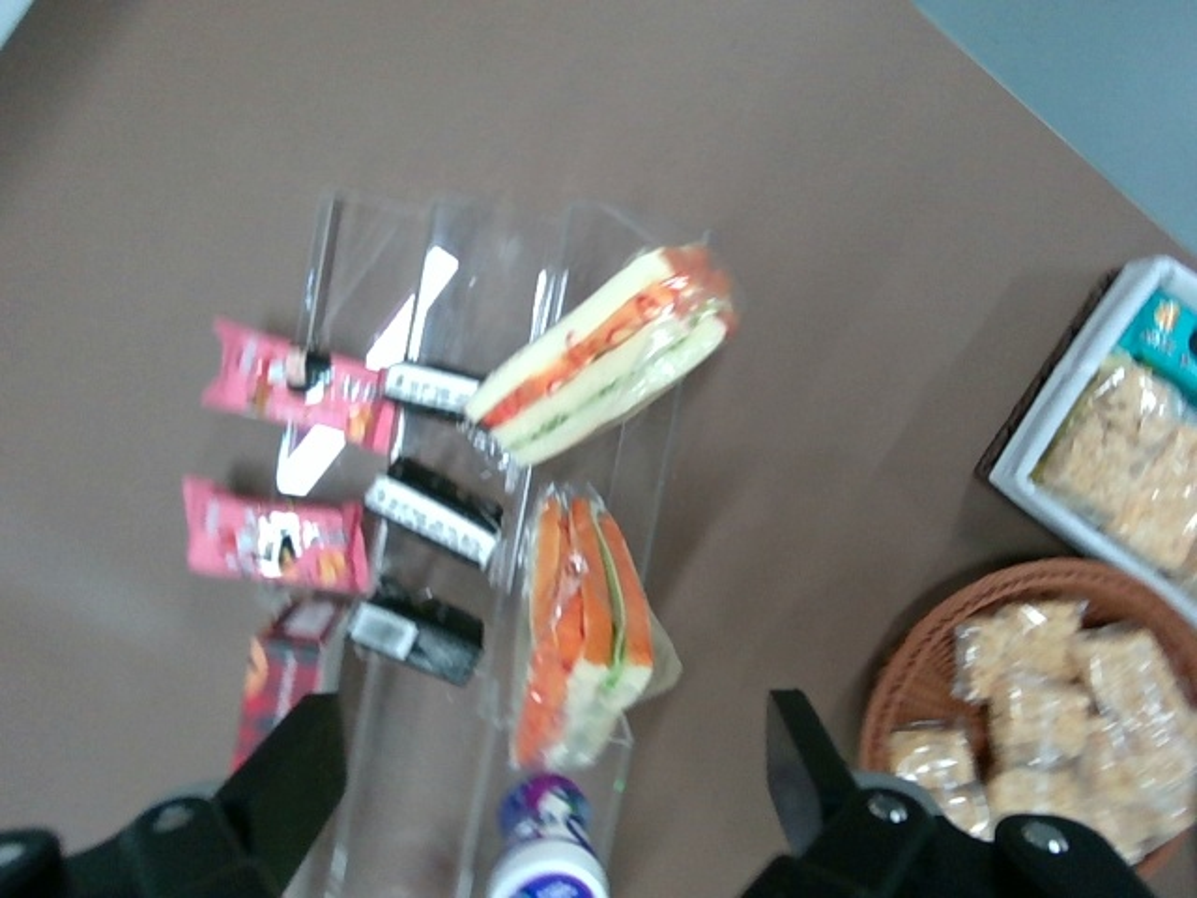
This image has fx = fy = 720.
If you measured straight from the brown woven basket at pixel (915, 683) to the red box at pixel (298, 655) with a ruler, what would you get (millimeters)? approx. 442 mm
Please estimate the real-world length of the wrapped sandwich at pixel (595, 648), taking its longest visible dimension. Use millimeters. approx. 129 mm
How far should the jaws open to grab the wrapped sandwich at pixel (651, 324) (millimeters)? approx. 52 mm
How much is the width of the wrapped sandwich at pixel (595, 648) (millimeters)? approx. 59 mm
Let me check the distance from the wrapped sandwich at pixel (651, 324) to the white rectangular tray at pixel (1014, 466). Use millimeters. approx. 383 mm
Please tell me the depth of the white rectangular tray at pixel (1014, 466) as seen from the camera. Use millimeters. approx. 537 mm
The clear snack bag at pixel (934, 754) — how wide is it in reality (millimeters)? approx. 61 mm
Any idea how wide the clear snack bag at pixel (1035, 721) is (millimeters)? approx. 70 mm
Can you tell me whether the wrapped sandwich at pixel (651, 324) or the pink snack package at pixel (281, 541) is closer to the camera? the wrapped sandwich
